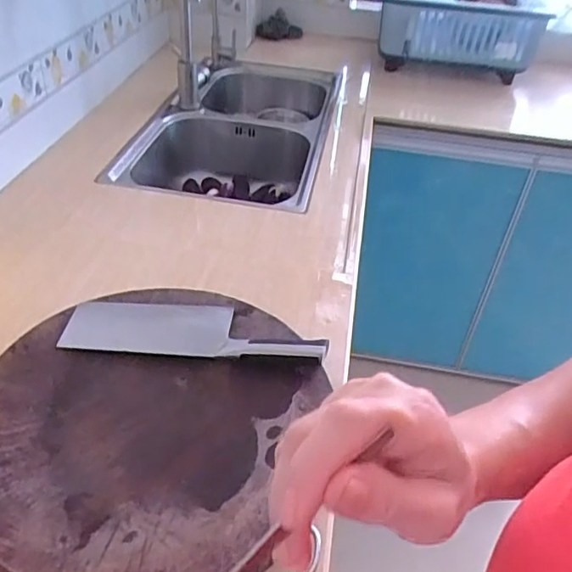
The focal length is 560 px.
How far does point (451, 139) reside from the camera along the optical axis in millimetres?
1245

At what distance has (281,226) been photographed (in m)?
0.89

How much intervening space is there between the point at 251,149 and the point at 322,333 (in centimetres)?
72.1

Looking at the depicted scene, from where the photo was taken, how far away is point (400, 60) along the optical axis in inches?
54.51

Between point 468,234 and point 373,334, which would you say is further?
point 373,334

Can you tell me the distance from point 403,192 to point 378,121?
0.553ft

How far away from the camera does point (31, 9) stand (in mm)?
1104

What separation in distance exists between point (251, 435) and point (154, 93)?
91.2 centimetres

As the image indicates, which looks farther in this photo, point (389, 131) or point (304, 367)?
point (389, 131)

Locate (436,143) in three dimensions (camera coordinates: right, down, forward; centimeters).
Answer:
(33.7, -32.0, 124.3)

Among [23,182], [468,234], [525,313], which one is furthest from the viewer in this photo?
[525,313]

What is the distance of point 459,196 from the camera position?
4.276ft

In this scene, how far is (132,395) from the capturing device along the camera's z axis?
56.8cm

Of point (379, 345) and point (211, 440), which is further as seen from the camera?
point (379, 345)

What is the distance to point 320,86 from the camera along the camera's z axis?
1435 mm

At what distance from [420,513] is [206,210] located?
744 millimetres

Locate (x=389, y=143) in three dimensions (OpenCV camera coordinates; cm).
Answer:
(23.3, -32.1, 124.5)

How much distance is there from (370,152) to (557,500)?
1.08 m

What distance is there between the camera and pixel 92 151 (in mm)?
1050

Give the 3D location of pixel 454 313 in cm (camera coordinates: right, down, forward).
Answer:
(46.8, 7.7, 154.3)

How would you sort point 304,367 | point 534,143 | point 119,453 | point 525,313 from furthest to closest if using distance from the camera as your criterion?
point 525,313 → point 534,143 → point 304,367 → point 119,453

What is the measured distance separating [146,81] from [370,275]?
69.9cm

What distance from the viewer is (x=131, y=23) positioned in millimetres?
1346
